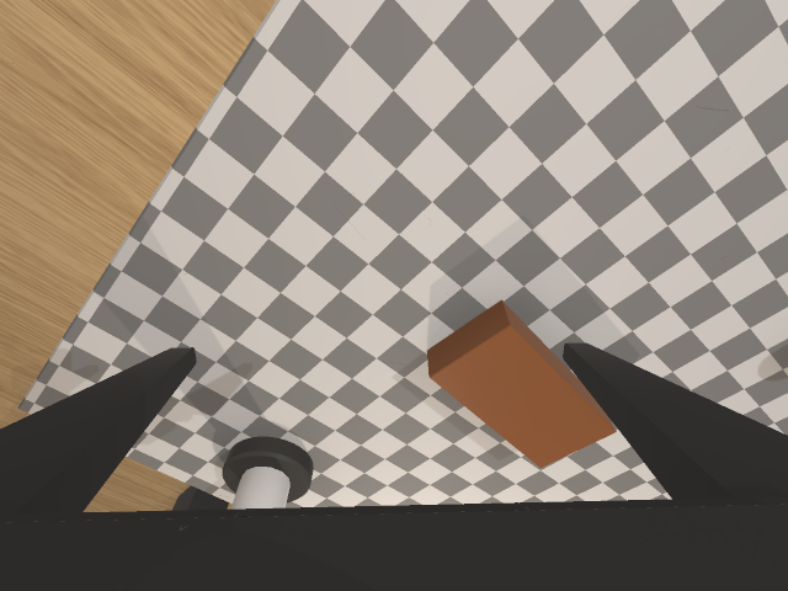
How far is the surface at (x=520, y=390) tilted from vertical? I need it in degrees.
90°
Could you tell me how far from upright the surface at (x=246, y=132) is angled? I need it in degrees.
90°
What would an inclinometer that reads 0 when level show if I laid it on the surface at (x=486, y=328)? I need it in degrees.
90°
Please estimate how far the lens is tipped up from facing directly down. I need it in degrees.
34°
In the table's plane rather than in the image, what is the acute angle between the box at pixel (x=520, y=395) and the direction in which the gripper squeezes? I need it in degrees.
46°
